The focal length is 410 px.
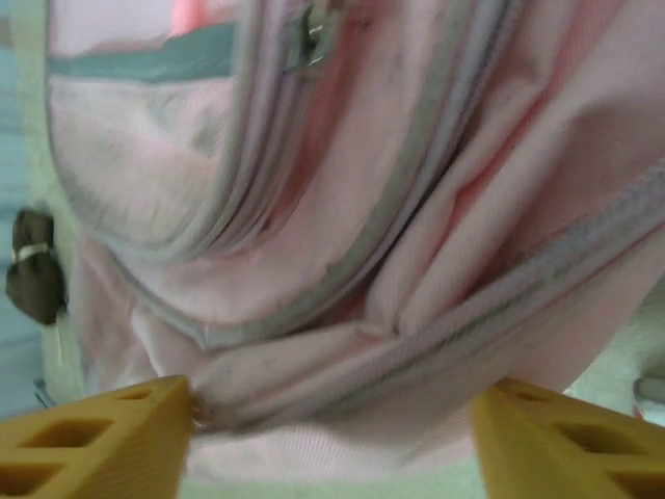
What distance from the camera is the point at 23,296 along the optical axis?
1.385 feet

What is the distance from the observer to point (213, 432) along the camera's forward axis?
0.096 meters

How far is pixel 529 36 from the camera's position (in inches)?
3.53

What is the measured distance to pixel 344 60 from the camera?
114 millimetres

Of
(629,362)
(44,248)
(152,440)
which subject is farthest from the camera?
(44,248)

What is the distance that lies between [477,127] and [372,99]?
0.030 meters

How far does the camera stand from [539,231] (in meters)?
0.088

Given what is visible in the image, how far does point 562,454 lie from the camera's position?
61 millimetres

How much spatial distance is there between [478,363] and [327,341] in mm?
34

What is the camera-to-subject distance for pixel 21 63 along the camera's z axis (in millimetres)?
464

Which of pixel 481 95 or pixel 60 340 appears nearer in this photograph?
pixel 481 95

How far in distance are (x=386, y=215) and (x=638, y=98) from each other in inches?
2.22

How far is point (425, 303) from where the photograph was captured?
0.089 m

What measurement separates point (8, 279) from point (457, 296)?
1.675 ft

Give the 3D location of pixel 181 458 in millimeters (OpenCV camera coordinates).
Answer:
(-34, 47, 89)

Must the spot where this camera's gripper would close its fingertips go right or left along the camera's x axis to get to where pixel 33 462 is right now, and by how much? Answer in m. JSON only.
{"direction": "left", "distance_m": 0.045}

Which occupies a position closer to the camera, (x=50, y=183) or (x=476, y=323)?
(x=476, y=323)

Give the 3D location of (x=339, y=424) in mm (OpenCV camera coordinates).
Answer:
(1, 39, 90)

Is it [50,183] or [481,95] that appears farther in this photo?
[50,183]

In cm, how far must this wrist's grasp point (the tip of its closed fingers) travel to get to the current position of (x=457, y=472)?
8.8

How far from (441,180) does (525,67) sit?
0.031m

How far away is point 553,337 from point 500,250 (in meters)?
0.022

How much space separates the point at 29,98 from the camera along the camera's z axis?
1.506 feet

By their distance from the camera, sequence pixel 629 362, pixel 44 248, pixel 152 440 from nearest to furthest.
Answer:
pixel 152 440
pixel 629 362
pixel 44 248

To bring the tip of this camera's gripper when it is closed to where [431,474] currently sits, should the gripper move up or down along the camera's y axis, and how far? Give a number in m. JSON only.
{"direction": "down", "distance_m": 0.054}

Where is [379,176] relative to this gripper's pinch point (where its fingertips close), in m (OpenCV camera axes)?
(0.010, -0.054, 0.009)

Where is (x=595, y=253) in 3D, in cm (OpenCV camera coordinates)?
(5.0, 0.1, 7.7)
